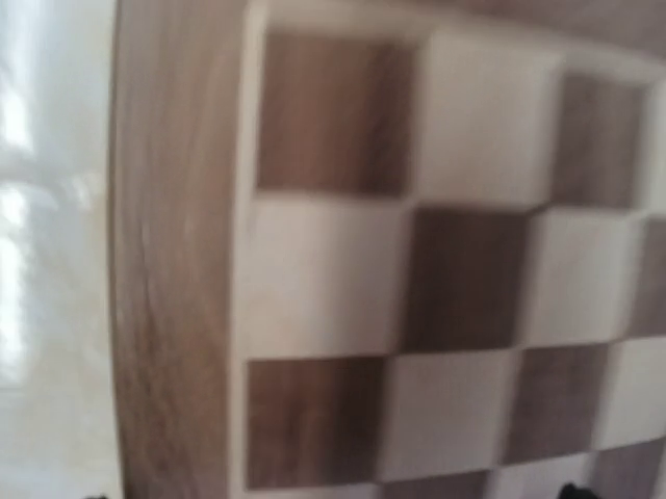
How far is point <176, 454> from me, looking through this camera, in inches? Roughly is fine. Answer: 4 in
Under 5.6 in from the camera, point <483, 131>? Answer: yes
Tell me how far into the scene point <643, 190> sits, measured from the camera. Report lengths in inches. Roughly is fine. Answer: 5 in
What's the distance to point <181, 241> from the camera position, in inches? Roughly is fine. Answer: 4 in
